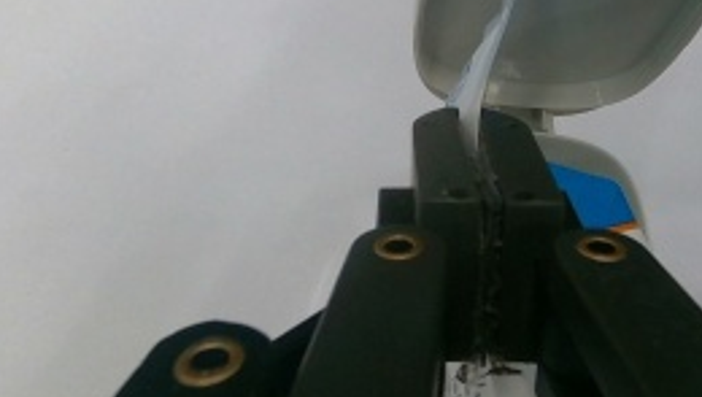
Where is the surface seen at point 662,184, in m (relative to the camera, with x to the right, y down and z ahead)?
(0.162, -0.007, 0.287)

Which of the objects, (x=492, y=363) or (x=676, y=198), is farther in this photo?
(x=676, y=198)

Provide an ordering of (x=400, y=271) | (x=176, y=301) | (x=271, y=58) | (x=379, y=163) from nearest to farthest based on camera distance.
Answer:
1. (x=400, y=271)
2. (x=176, y=301)
3. (x=379, y=163)
4. (x=271, y=58)

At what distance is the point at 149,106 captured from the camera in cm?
30.4

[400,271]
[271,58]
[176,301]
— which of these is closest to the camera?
[400,271]

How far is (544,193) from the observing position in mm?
87

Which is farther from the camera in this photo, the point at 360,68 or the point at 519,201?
the point at 360,68

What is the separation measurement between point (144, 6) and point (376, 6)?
0.126m

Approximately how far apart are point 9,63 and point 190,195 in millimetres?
121

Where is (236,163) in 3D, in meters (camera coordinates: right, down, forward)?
(-0.054, -0.017, 0.291)

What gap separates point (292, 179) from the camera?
28.8 centimetres

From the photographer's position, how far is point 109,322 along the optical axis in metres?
0.262

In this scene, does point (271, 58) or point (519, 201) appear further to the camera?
point (271, 58)

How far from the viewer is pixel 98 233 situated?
0.278m

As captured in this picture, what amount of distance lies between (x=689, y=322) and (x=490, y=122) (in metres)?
0.072

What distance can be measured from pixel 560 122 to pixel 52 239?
0.249m

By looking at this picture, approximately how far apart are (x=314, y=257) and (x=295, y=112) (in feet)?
0.257

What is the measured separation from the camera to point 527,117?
7.10 inches

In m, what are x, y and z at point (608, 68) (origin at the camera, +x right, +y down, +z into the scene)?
(0.078, -0.039, 0.166)

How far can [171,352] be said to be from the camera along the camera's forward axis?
0.066 m

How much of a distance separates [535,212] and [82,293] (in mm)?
233

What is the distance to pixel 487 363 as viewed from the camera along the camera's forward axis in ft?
0.304

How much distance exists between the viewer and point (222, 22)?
326 mm
